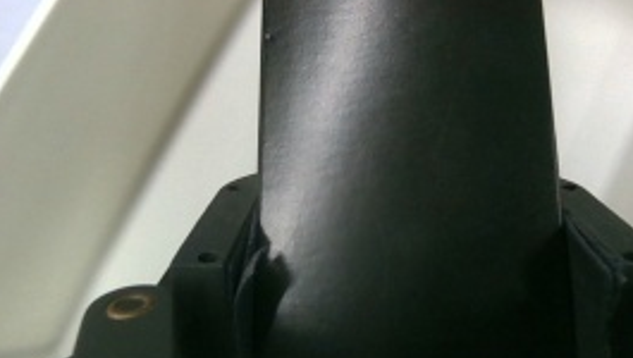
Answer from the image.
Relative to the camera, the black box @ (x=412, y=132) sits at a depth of 9 centimetres.
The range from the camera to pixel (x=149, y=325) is 7 centimetres.
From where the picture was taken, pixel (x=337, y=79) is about 9 centimetres away.
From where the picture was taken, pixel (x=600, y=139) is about 20 centimetres away.
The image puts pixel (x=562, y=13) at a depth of 22 centimetres.
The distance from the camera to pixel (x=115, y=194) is 23 centimetres.
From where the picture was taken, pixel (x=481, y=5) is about 9 centimetres away.
